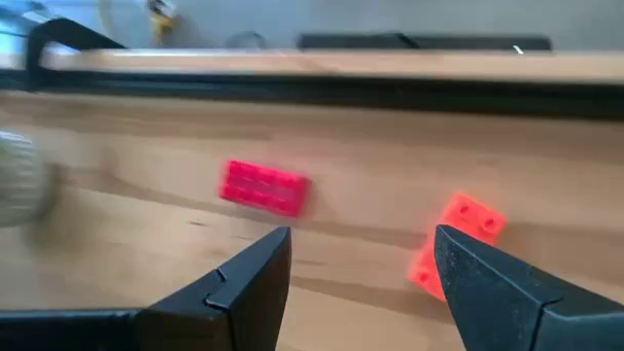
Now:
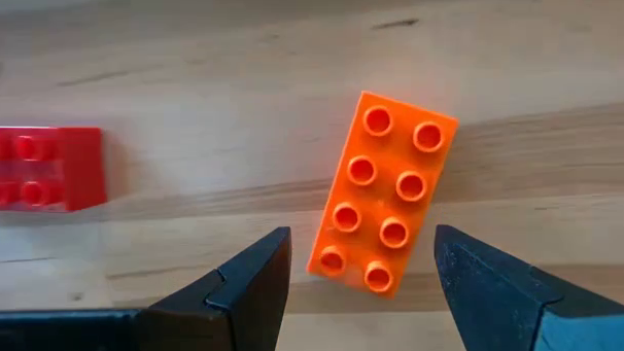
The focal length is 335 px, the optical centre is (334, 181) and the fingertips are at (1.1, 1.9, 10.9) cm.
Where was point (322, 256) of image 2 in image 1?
[420, 271]
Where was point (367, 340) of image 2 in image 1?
[429, 339]
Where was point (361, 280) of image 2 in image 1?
[437, 291]
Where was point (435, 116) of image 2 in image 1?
[494, 214]
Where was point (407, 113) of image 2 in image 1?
[480, 209]
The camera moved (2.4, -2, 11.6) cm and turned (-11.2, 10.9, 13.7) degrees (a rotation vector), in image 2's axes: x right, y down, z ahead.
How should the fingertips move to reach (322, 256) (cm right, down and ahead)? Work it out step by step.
Same point in image 1: (420, 271)
Lens distortion: small
With the camera's turn undone = (420, 271) rotated by (11.2, -10.9, -13.7) degrees = (363, 188)
Parallax in y = 188 - 256 = -68 px
Pixels from centre = 188 - 181 = 7 px
Depth = (focal length * move down - pixels from centre * move ahead) / parallax = (335 * (-2) - 7 * 11.6) / (-68) = (-670 - 81.2) / (-68) = -751.2 / (-68) = 11.0 cm
Right of the camera = (x - centre x) * depth / focal length = (322 - 334) * 11.0 / 335 = -0.4 cm
Down from the camera = (y - centre y) * depth / focal length = (256 - 181) * 11.0 / 335 = 2.5 cm
From the fingertips = (right, down, depth) - fingertips = (-0.4, 2.5, 11.0) - (1.1, 1.9, 10.9) = (-1.5, 0.6, 0.1) cm
Would the fingertips close on that exact spot? yes
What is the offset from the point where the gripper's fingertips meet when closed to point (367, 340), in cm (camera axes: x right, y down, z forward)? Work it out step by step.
Same point in image 1: (429, 339)
Lens distortion: small
With the camera's turn undone = (429, 339) rotated by (11.2, -10.9, -13.7) degrees = (383, 244)
Parallax in y = 244 - 340 = -96 px
Pixels from centre = 244 - 181 = 63 px
Depth = (focal length * move down - pixels from centre * move ahead) / parallax = (335 * (-2) - 63 * 11.6) / (-96) = (-670 - 730.8) / (-96) = -1400.8 / (-96) = 14.6 cm
Right of the camera = (x - centre x) * depth / focal length = (367 - 334) * 14.6 / 335 = 1.4 cm
Down from the camera = (y - centre y) * depth / focal length = (340 - 181) * 14.6 / 335 = 6.9 cm
From the fingertips = (right, down, depth) - fingertips = (1.4, 6.9, 14.6) - (1.1, 1.9, 10.9) = (0.3, 5.0, 3.7) cm
Would the fingertips close on that exact spot? no
